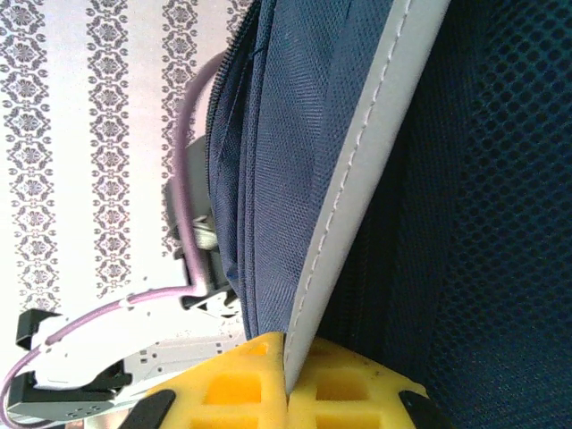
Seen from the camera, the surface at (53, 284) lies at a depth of 706 mm.
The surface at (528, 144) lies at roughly 75 mm from the camera.
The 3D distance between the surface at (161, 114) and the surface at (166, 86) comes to 60 mm.
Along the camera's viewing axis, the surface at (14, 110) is 625 mm out.
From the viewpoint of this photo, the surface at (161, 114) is 736 mm away.
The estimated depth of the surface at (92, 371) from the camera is 329 mm.
